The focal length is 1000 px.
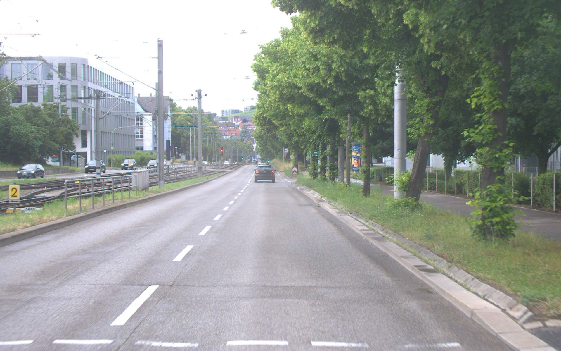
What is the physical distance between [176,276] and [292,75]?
3967cm

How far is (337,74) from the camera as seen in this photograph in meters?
35.6

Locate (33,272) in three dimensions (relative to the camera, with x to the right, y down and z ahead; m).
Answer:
(-3.30, 1.35, 13.51)

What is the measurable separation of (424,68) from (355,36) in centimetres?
205

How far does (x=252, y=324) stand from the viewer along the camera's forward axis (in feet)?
31.3

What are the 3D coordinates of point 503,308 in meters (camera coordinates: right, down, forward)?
(2.28, 1.38, 10.18)

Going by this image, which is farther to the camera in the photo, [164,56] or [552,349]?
[164,56]

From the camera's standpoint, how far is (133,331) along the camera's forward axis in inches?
353

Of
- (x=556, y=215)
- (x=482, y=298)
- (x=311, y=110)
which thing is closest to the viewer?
(x=482, y=298)

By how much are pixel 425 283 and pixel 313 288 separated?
1.74 meters

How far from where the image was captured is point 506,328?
9036 millimetres

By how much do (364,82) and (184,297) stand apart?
89.1 ft

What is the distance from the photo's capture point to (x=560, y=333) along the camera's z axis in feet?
28.5

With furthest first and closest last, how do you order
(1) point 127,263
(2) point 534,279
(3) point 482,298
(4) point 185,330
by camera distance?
(1) point 127,263, (2) point 534,279, (3) point 482,298, (4) point 185,330

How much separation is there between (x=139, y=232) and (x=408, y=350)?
526 inches

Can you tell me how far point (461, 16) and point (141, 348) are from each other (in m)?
9.81

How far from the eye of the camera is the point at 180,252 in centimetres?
1654

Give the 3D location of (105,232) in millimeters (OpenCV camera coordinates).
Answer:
(-3619, 1268, 20948)

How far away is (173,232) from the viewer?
21368mm

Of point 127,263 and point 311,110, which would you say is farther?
point 311,110

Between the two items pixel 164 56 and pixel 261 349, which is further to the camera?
pixel 164 56

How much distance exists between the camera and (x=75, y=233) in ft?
69.4

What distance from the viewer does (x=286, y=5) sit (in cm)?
1756
